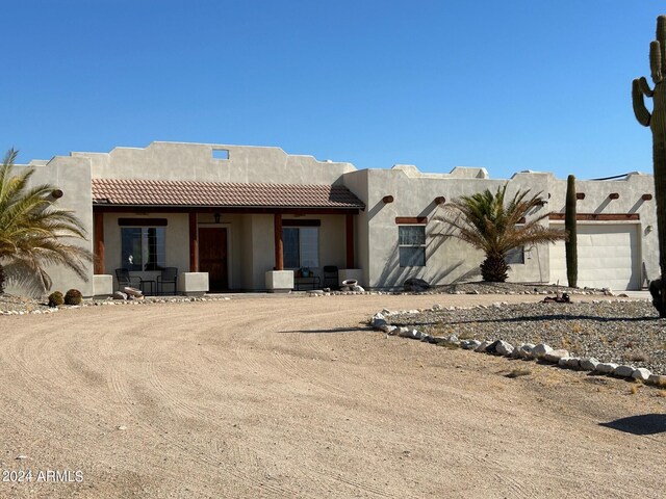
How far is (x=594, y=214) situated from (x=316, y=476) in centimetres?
2874

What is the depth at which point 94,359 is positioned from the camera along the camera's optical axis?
11.3m

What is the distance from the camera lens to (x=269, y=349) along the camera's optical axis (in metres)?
12.4

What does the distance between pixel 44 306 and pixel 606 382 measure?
1609 centimetres

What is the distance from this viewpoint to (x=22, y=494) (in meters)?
5.32

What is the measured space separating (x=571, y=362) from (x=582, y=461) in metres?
4.19

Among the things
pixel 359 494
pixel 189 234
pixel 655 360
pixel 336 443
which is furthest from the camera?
pixel 189 234

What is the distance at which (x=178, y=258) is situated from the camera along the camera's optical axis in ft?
85.8

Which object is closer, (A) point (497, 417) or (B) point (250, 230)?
(A) point (497, 417)

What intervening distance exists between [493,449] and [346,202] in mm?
21209

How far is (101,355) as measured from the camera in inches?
463

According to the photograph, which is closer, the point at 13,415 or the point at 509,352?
the point at 13,415

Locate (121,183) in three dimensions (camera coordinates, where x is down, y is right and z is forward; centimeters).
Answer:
(-217, -695, 2525)

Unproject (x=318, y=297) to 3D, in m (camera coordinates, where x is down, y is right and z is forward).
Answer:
(1.53, -0.44, 24.36)

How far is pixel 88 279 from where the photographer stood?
23.1 m

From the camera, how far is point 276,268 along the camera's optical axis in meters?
26.3

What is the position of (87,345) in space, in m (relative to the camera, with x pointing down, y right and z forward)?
(1.60, -4.08, 12.80)

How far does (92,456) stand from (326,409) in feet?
8.76

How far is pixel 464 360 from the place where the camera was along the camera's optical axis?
36.7 ft

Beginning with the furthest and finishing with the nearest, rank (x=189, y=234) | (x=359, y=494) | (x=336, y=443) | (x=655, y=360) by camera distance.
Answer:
(x=189, y=234), (x=655, y=360), (x=336, y=443), (x=359, y=494)

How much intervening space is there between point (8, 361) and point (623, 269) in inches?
1075

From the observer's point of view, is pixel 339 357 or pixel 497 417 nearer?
pixel 497 417

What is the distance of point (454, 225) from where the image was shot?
91.7 ft
